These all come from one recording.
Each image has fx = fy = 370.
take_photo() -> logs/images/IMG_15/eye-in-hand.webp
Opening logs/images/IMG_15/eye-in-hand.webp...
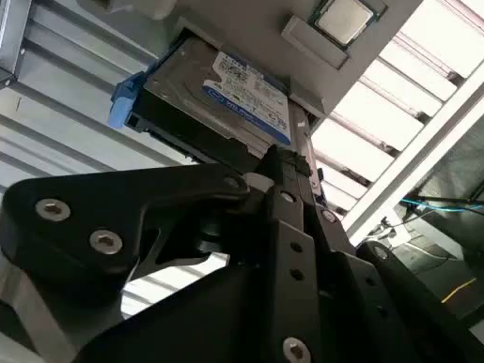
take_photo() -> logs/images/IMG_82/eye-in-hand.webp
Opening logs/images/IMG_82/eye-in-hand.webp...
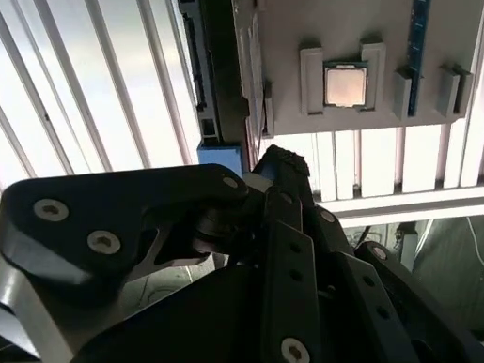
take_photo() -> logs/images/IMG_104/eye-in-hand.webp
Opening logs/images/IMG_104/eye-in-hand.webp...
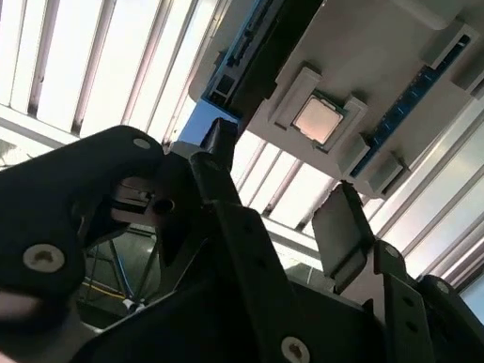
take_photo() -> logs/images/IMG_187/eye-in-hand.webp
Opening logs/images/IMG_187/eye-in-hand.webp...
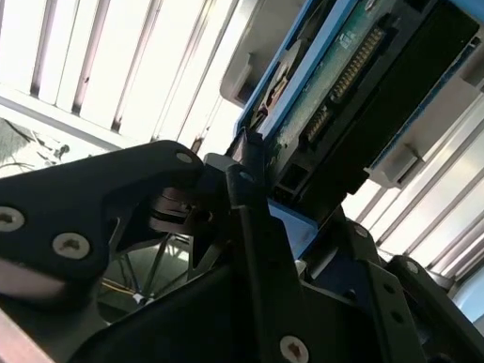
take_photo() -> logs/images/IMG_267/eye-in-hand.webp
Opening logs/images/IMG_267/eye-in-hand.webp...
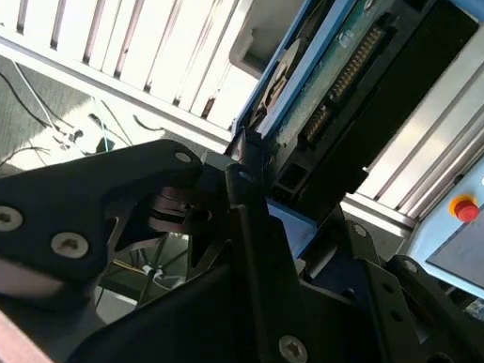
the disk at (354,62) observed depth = 11.0 cm
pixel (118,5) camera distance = 44.1 cm
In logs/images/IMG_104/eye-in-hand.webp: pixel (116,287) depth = 155.0 cm
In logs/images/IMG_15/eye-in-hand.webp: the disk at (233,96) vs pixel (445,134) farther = pixel (445,134)
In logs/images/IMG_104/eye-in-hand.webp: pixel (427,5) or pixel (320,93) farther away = pixel (320,93)
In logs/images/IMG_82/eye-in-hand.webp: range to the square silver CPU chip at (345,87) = 29.6 cm
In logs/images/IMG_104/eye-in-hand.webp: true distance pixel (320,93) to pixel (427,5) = 15.7 cm
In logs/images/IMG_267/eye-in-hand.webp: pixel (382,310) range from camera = 8.4 cm
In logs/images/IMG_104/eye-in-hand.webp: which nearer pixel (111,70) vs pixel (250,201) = pixel (111,70)
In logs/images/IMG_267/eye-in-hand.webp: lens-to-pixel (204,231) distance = 11.3 cm
